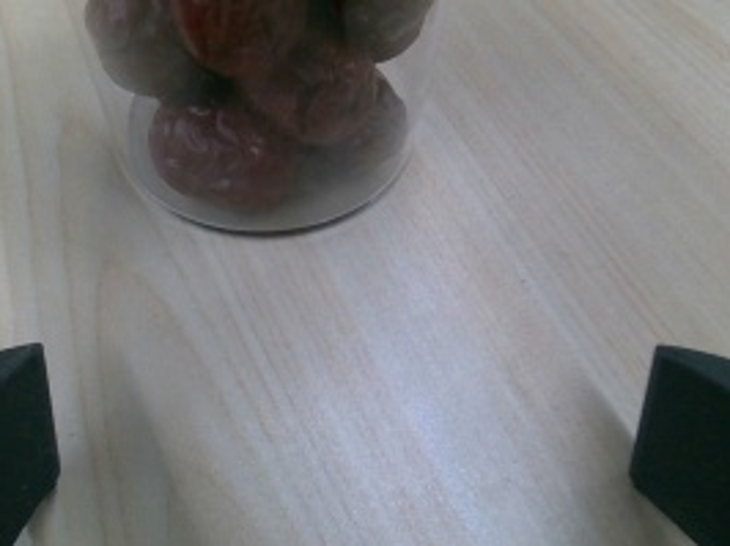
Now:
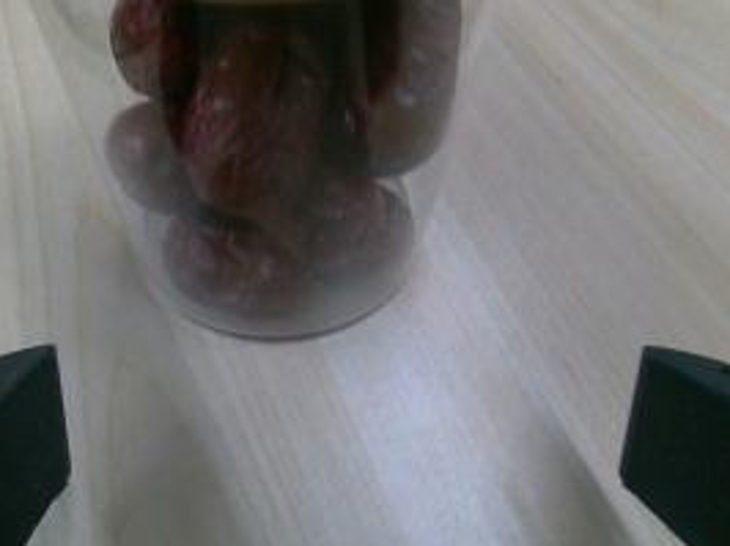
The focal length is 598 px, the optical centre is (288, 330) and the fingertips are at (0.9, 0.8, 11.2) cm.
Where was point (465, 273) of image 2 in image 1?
[457, 170]
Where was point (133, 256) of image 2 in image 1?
[118, 158]
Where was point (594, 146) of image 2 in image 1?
[583, 52]
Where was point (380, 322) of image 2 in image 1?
[373, 217]
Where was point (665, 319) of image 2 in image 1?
[658, 209]
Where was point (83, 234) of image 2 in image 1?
[66, 141]
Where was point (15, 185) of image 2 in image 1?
out of view
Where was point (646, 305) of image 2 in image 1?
[640, 197]
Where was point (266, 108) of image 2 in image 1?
out of view
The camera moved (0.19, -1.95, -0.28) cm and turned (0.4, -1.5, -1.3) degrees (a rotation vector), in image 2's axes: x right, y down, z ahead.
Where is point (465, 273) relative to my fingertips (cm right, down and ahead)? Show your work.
In image 1: (457, 170)
Lens distortion: small
With the camera's turn undone = (457, 170) rotated by (-0.4, 1.5, 1.3) degrees = (477, 177)
Parallax in y = 177 - 273 = -96 px
Pixels from centre = 177 - 330 = -153 px
Depth = (focal length * move down - pixels from centre * move ahead) / parallax = (598 * (-1.95) - (-153) * (-0.28)) / (-96) = (-1166.1 - 42.84) / (-96) = -1208.94 / (-96) = 12.6 cm
Right of the camera = (x - centre x) * depth / focal length = (465 - 288) * 12.6 / 598 = 3.7 cm
Down from the camera = (y - centre y) * depth / focal length = (273 - 330) * 12.6 / 598 = -1.2 cm
From the fingertips = (right, down, depth) - fingertips = (3.7, -1.2, 12.6) - (0.9, 0.8, 11.2) = (2.8, -2.0, 1.4) cm
If I closed now, would that point be between the fingertips? no
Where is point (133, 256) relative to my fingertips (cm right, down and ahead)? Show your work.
In image 1: (118, 158)
Lens distortion: small
With the camera's turn undone = (118, 158) rotated by (-0.4, 1.5, 1.3) degrees = (139, 160)
Parallax in y = 160 - 256 = -96 px
Pixels from centre = 160 - 330 = -170 px
Depth = (focal length * move down - pixels from centre * move ahead) / parallax = (598 * (-1.95) - (-170) * (-0.28)) / (-96) = (-1166.1 - 47.6) / (-96) = -1213.7 / (-96) = 12.6 cm
Right of the camera = (x - centre x) * depth / focal length = (133 - 288) * 12.6 / 598 = -3.3 cm
Down from the camera = (y - centre y) * depth / focal length = (256 - 330) * 12.6 / 598 = -1.6 cm
From the fingertips = (right, down, depth) - fingertips = (-3.3, -1.6, 12.6) - (0.9, 0.8, 11.2) = (-4.2, -2.4, 1.4) cm
If I closed now, would that point be between the fingertips? no
